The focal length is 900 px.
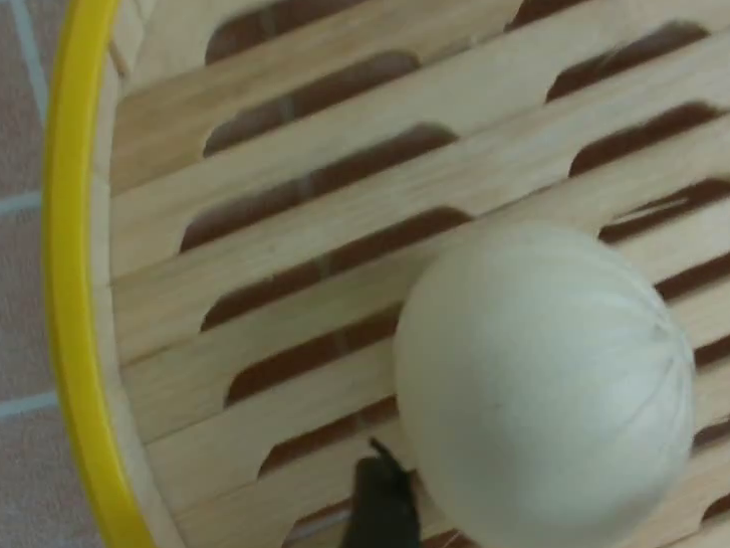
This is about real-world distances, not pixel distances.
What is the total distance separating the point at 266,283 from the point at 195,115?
0.03m

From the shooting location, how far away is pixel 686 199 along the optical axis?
0.17 meters

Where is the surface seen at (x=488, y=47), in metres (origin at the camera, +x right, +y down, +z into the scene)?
(0.022, -0.041, 0.170)

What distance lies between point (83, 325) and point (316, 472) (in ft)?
0.19

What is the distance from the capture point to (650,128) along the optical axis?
173 mm

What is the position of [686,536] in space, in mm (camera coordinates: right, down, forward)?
(57, 47, 168)

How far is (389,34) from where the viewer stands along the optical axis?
169 millimetres

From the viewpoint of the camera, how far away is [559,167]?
0.17 metres

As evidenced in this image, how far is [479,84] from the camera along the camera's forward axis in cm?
16.9

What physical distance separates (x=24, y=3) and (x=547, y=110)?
107mm

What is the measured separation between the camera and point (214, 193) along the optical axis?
162 millimetres

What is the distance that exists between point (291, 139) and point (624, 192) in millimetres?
61

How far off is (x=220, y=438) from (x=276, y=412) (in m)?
0.01

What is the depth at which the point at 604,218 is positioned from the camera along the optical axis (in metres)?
0.17

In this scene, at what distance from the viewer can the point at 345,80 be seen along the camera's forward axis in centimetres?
16.7

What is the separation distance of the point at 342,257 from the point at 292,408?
0.03m

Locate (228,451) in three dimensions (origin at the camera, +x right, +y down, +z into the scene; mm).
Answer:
(-24, 31, 158)

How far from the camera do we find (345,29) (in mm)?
167
